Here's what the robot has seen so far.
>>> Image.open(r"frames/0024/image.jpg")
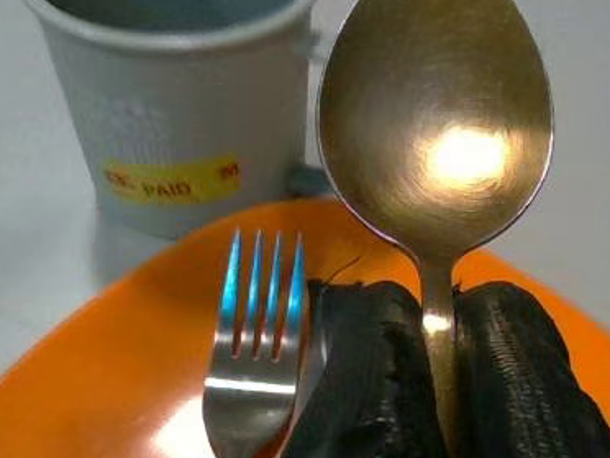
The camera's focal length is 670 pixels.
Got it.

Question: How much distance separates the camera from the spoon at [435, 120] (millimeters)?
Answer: 120

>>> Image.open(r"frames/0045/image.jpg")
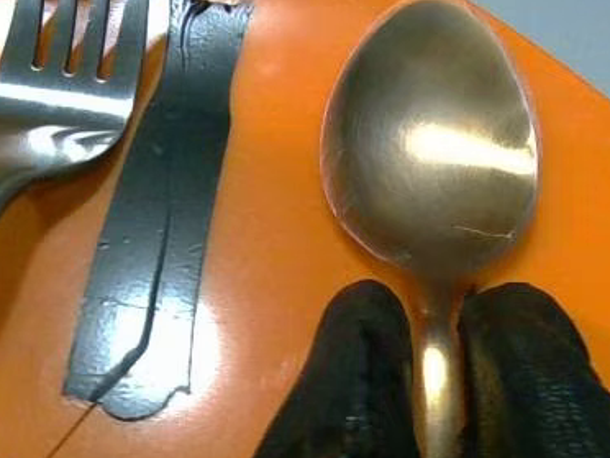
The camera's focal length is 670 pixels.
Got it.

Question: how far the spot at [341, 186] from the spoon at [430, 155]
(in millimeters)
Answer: 16

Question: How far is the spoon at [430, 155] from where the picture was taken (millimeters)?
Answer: 110

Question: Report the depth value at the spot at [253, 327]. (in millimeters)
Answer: 107

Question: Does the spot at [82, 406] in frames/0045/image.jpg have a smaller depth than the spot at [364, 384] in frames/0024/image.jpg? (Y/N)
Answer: N

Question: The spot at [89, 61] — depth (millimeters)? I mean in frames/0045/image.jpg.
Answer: 125

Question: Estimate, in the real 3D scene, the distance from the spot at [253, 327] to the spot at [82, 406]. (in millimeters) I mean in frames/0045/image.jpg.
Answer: 27

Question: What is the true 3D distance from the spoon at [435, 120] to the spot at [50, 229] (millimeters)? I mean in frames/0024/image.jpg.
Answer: 158

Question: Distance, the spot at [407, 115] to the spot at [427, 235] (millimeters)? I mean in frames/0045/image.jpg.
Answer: 22

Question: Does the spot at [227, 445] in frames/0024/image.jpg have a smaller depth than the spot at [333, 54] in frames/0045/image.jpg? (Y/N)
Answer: N

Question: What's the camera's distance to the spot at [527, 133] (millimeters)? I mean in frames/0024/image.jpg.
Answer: 119

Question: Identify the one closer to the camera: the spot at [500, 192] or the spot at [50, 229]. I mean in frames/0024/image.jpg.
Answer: spot at [500, 192]

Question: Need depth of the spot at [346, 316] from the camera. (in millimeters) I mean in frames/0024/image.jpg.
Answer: 88

